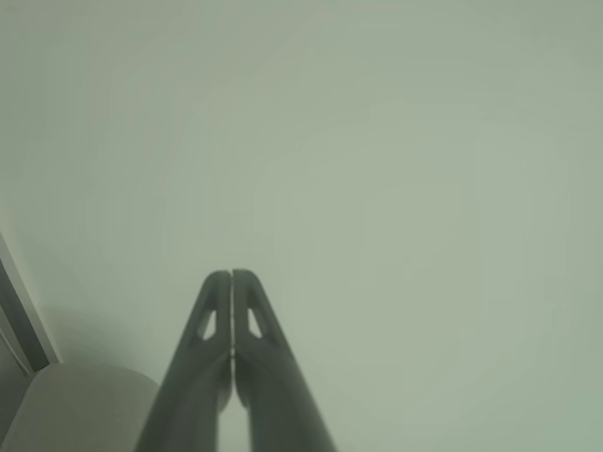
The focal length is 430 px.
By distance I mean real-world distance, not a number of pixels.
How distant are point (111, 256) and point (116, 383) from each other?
0.729ft

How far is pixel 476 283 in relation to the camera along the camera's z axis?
0.793 m

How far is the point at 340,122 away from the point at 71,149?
0.409 metres

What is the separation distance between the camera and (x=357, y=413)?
0.968 meters

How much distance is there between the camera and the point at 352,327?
0.835 meters

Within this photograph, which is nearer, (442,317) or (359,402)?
(442,317)

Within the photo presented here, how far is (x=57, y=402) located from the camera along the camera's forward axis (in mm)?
626

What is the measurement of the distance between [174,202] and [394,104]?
362 mm

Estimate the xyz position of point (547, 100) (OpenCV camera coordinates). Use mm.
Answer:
(338, -173, 639)

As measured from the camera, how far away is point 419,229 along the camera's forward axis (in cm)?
73.3

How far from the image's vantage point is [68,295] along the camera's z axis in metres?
0.762

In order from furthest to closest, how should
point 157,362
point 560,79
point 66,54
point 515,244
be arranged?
point 157,362
point 515,244
point 560,79
point 66,54

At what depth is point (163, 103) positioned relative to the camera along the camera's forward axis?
59.9cm

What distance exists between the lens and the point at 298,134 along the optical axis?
25.12 inches

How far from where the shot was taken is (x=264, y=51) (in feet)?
1.897

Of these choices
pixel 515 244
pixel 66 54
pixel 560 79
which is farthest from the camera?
pixel 515 244

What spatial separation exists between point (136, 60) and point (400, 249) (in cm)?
50.9

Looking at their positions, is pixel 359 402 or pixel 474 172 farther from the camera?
pixel 359 402

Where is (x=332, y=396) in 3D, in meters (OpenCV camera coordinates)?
(0.071, 0.376, 0.935)

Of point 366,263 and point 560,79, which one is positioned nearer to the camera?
point 560,79

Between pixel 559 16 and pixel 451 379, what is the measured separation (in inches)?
26.58

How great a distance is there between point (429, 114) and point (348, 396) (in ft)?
2.027

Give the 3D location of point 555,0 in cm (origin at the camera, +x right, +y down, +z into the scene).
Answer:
(31.4, -28.0, 57.4)
